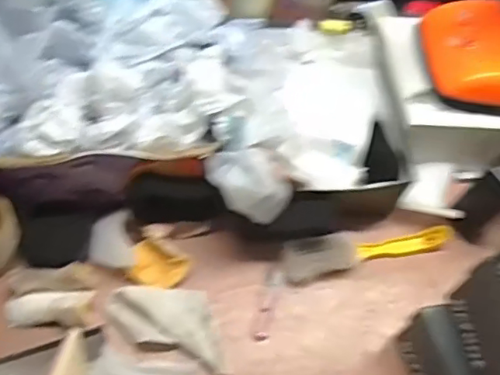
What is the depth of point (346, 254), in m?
0.74
